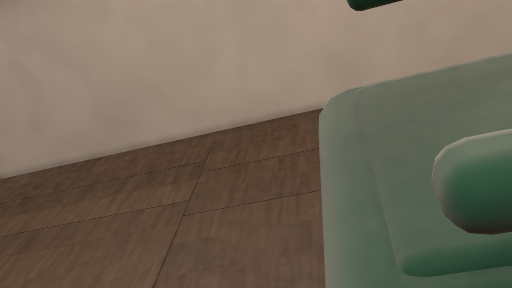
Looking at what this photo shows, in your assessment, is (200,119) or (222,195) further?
(200,119)

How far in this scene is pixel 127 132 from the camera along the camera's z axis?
239.8 cm

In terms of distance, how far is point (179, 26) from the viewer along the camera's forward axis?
6.999ft

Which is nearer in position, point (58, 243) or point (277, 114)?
point (58, 243)

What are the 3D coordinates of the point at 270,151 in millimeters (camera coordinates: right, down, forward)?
(60, 31, 1962)

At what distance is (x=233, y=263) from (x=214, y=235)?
0.18 metres

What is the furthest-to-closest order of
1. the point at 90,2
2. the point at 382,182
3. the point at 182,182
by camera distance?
1. the point at 90,2
2. the point at 182,182
3. the point at 382,182

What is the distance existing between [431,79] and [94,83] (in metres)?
1.96

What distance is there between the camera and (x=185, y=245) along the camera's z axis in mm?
1505

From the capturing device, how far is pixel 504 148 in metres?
0.20

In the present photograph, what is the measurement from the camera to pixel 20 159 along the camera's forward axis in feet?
8.32

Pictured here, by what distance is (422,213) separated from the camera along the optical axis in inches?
15.24

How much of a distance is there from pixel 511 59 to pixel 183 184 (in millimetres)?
1458

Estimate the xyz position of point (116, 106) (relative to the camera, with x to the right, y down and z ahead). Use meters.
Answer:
(-0.694, -0.187, 2.340)

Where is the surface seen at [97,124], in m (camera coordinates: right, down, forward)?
(-0.807, -0.099, 2.395)

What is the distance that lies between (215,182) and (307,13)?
0.84 m

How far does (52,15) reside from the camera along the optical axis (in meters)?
2.17

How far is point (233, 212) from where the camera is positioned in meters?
1.61

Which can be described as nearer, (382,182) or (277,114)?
(382,182)

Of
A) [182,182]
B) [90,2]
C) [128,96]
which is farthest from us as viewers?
[128,96]

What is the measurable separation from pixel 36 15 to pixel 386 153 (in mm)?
2130

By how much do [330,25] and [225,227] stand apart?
3.427 ft

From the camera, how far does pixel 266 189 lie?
5.528ft
